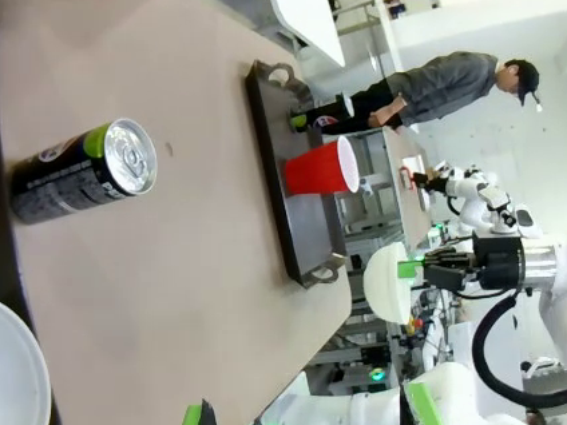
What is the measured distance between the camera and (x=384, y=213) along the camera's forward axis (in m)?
3.394

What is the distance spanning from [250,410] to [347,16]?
11.708 ft

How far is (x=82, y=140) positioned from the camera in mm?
296

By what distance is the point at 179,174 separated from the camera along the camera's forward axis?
21.74 inches

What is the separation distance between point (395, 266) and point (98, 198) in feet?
1.499

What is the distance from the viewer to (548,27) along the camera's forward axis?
3384 mm

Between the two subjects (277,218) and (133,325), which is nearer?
(133,325)

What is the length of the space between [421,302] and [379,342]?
0.341 m

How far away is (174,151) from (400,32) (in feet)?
11.737

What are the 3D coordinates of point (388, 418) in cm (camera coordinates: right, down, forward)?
(19.8, 38.8, 84.4)

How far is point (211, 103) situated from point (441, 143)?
12.334ft

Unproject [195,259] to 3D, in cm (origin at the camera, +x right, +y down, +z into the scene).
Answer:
(-10.1, 5.4, 55.1)

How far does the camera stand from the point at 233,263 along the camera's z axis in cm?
62.5

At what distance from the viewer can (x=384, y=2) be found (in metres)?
3.691

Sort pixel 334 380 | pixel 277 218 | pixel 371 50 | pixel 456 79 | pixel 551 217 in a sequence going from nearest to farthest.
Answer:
pixel 277 218
pixel 456 79
pixel 334 380
pixel 371 50
pixel 551 217

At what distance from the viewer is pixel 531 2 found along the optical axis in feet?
10.794

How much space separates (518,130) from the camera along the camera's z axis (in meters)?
3.862

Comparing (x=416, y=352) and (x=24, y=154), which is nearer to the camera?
(x=24, y=154)

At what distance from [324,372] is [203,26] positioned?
243.2 cm

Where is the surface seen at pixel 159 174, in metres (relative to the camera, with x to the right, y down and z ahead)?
(-0.135, -0.042, 0.517)

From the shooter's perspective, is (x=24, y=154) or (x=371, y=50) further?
(x=371, y=50)

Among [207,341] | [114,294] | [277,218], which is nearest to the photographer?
[114,294]

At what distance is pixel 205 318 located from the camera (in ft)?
1.777
